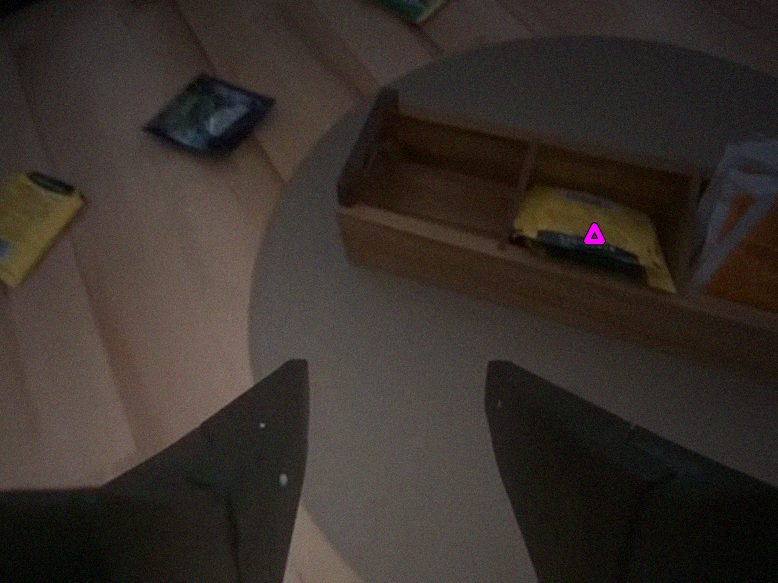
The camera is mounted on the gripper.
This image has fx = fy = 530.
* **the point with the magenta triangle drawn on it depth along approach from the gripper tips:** 5.4 inches.
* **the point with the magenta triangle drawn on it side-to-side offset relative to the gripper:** Right by 3.9 inches.
